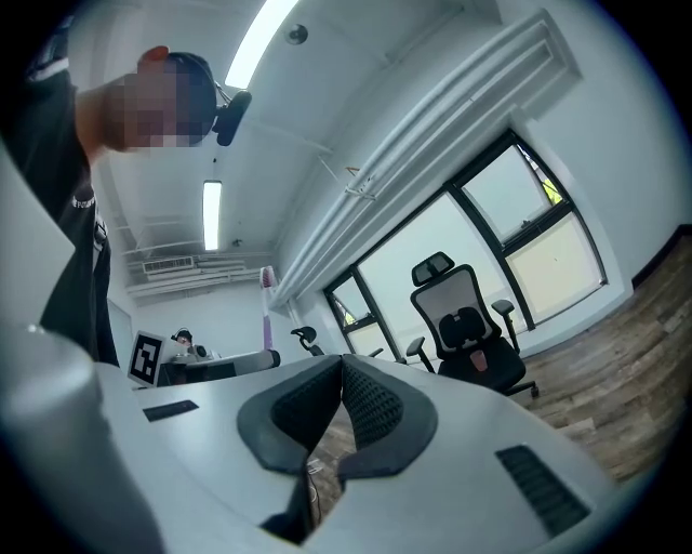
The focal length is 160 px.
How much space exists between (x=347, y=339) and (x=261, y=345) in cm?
165.8

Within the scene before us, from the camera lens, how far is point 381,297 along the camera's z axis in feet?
7.730

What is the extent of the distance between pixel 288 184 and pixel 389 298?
2.439m

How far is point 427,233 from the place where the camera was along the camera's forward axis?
1.777 m

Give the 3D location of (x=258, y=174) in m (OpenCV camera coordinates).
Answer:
(-1.286, -1.492, 2.070)

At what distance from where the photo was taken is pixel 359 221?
1.969 m

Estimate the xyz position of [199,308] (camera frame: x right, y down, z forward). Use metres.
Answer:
(-2.705, 0.657, 2.418)

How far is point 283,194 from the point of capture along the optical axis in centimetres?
258.6

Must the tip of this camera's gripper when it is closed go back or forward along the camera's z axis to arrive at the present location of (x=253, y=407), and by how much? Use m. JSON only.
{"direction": "back", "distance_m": 0.057}

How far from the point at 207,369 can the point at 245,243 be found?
3.732 metres

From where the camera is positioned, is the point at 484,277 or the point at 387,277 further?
the point at 387,277

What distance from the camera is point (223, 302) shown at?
273.4 cm

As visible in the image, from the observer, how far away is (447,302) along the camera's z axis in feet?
3.627

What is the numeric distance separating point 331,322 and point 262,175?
2744mm

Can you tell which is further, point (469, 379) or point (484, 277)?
point (484, 277)

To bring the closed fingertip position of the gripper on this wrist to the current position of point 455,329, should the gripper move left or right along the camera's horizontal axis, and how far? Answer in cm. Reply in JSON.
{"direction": "right", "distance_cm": 81.8}

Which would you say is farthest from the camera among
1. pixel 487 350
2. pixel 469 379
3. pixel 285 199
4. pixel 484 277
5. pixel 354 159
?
pixel 285 199

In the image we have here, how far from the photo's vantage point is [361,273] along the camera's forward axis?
2566mm

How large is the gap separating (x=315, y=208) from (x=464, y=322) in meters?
2.380

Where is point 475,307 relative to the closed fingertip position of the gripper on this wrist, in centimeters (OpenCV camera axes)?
(92.6, 18.7, 84.8)

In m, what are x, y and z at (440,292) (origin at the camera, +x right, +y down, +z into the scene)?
(0.753, 0.148, 1.165)

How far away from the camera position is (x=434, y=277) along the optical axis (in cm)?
122.8

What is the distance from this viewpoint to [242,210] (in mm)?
2468

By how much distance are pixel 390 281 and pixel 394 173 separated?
1.371 metres

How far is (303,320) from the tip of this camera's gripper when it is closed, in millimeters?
3535

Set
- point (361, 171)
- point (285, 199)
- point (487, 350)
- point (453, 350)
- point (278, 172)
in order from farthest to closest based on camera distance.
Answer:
point (285, 199) > point (278, 172) > point (361, 171) > point (453, 350) > point (487, 350)

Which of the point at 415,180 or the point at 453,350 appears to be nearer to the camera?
the point at 453,350
